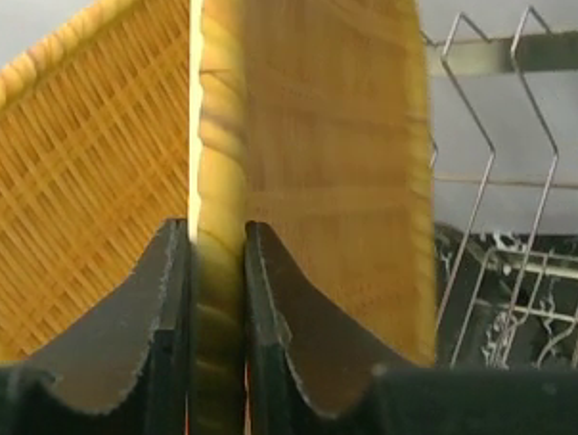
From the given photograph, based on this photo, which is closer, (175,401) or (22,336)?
(175,401)

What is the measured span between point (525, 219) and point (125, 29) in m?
0.495

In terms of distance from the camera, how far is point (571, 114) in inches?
20.74

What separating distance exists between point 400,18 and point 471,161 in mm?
388

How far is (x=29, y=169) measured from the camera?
9.99 inches

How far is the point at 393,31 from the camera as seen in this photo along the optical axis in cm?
25.1

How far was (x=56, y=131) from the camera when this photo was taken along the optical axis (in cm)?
26.0

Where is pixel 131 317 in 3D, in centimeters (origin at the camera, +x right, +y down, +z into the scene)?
(-2.0, 1.2, 9.4)

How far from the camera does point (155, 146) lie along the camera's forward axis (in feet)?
0.968

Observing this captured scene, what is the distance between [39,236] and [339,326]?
190 mm

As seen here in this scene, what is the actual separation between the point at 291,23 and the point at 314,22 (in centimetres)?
1.5

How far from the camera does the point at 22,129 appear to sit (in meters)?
0.249

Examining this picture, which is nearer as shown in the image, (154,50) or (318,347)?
(318,347)

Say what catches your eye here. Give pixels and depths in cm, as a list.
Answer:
- rounded-square wicker plate (320, 112): 20.7 cm

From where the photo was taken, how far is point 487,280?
0.662 metres

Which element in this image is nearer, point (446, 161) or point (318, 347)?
point (318, 347)

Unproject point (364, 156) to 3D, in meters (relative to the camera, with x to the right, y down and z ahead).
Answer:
(0.023, -0.019, 0.236)

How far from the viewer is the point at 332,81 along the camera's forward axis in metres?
0.215
